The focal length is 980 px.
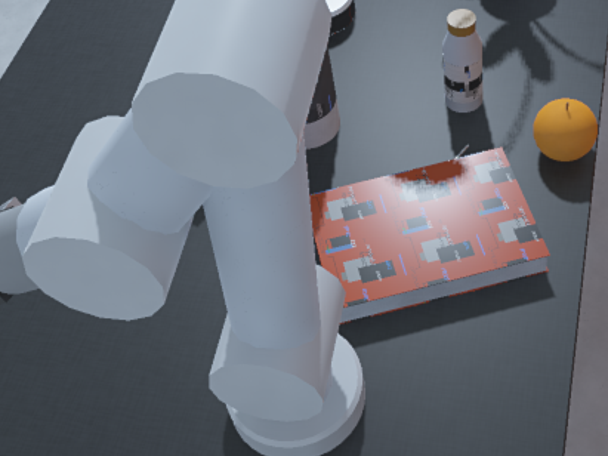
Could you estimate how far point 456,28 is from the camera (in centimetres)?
102.4

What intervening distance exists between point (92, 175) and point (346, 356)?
1.141 feet

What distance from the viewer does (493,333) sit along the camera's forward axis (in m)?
0.93

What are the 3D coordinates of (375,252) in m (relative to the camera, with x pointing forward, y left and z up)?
(0.977, -0.071, -0.024)

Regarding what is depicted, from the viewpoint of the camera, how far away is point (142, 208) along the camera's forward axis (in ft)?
2.05

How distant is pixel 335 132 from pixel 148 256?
0.52 m

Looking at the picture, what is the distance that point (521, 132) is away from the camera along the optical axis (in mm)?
1081

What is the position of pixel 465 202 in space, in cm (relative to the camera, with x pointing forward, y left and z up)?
(99.8, -16.5, 2.6)

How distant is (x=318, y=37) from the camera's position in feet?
1.91

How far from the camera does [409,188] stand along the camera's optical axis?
3.345 feet

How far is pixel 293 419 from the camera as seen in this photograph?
2.749 feet

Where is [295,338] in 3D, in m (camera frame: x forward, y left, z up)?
(0.774, 0.007, -0.086)

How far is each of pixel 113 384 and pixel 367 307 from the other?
256mm

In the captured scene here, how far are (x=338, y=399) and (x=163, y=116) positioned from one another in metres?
0.40

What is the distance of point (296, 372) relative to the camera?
0.78 metres

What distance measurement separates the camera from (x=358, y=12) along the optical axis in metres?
1.24
